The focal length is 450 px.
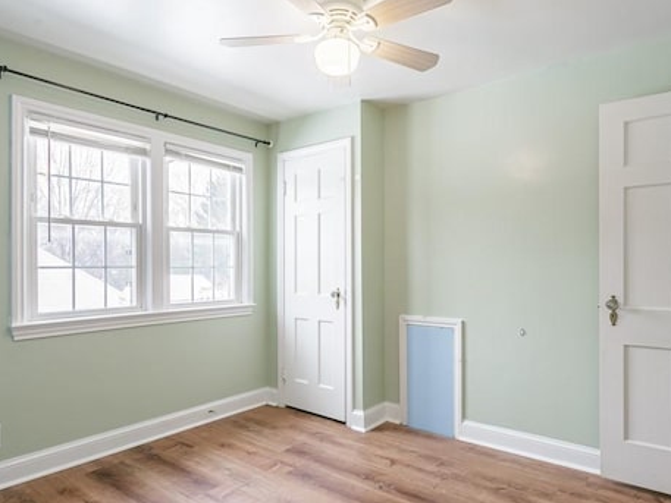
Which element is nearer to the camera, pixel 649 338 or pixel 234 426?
pixel 649 338

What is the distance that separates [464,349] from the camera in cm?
324

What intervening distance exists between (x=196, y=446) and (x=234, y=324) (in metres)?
1.04

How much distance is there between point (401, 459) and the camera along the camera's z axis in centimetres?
287

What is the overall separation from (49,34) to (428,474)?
10.9 ft

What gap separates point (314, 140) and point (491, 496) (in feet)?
9.32

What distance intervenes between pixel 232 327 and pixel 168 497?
155cm

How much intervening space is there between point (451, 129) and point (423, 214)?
2.14 feet

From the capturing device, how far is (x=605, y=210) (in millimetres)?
2621

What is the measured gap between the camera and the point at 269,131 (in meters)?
4.09

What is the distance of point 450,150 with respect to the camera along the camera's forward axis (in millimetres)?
3358

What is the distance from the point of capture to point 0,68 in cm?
245

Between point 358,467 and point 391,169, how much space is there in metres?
2.23

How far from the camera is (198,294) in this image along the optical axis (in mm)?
3571

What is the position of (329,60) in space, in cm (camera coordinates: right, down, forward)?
(-3, -86, 206)

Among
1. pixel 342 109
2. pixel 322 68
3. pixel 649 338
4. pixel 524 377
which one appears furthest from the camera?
pixel 342 109

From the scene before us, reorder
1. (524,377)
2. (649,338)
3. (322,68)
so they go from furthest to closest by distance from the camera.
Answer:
(524,377) → (649,338) → (322,68)

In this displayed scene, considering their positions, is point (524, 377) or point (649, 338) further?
point (524, 377)

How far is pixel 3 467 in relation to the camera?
7.93 ft

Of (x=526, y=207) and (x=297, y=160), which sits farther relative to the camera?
(x=297, y=160)

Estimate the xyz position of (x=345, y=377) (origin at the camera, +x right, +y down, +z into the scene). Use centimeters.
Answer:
(8, 100, 351)

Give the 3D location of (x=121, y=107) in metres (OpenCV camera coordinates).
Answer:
(-1.44, -0.97, 3.02)

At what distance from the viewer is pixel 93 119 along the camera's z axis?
9.40 feet
